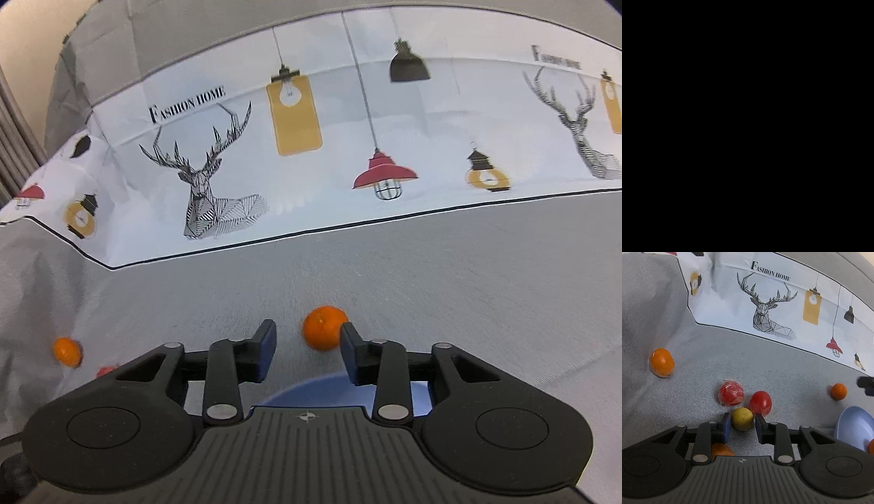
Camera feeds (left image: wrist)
<question>Can you tell how far the orange at pixel (324, 327) is from the camera?</question>
<answer>Estimated at 222 millimetres.</answer>
<question>Report the depth value at point (470, 363).</question>
<answer>76 millimetres from the camera.</answer>
<question>Work out how far point (287, 44) is from the camera's viewpoint.</question>
<answer>317 millimetres, roughly.</answer>
<question>Tell me the distance between the camera and point (310, 294).</question>
<answer>About 271 millimetres from the camera.</answer>
<question>What's the camera's distance to point (498, 128)?</question>
<answer>Looks like 315 millimetres.</answer>
<question>For this image, determine the depth of point (142, 234).</question>
<answer>About 396 millimetres from the camera.</answer>
<question>How far is point (373, 252) located from the orange at pixel (324, 327)?</question>
<answer>Best guess: 102 millimetres.</answer>
